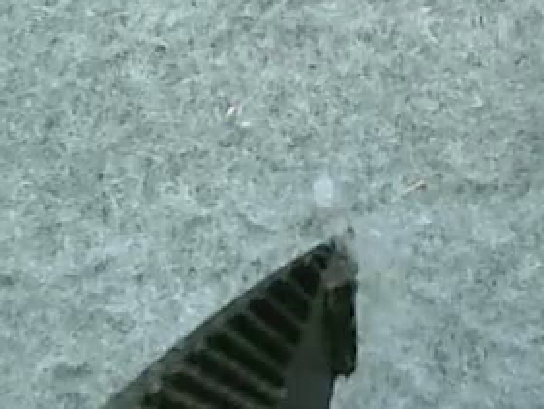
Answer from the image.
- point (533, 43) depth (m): 0.15
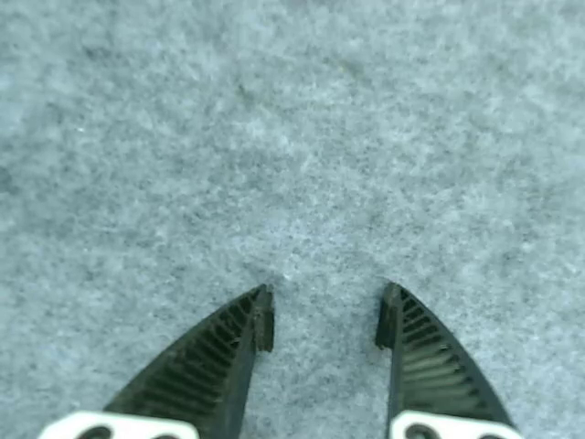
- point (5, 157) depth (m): 0.11
